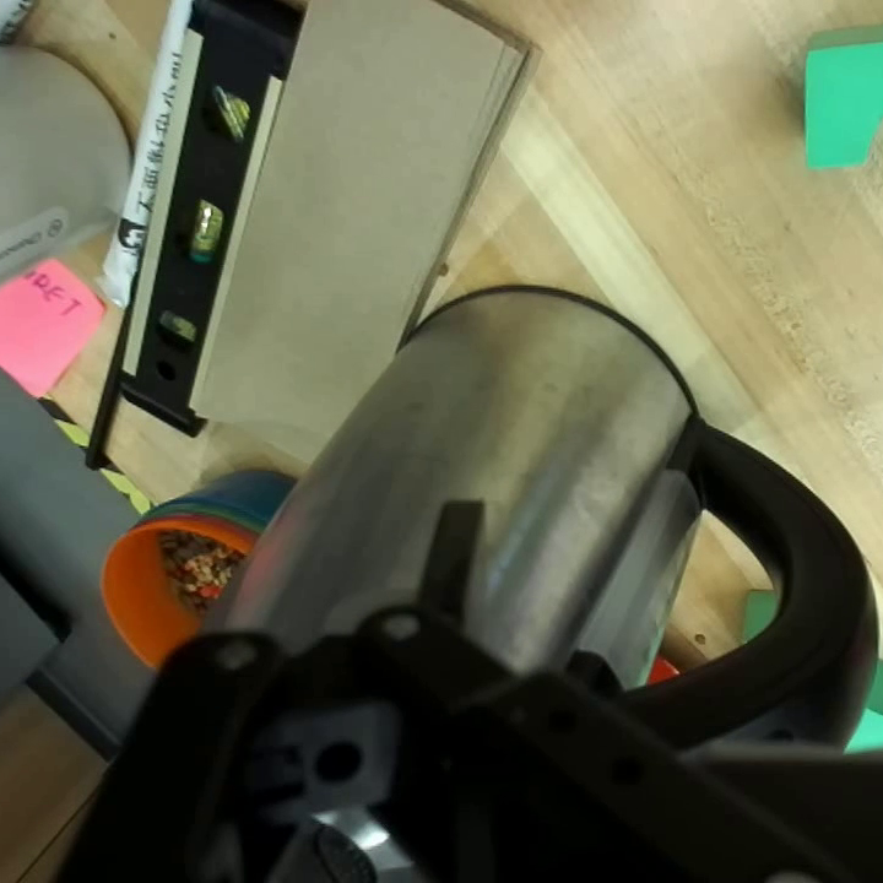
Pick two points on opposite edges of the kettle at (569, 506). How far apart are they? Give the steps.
Physical size ≈ 18.7 cm
Edges: (325, 447), (868, 580)
Apparent size = sqrt((868 - 325)^2 + (580 - 447)^2) = 559 px
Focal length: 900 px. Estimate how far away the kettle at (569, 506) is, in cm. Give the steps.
Distance from the camera = focal length * physical size / apparent size = 900 * 18.7 / 559 = 30.1 cm
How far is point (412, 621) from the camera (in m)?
0.114
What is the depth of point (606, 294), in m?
0.379
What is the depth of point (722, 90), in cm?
32.7
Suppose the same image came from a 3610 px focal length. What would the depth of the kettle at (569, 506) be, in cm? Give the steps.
Distance from the camera = focal length * physical size / apparent size = 3610 * 18.7 / 559 = 120.8 cm
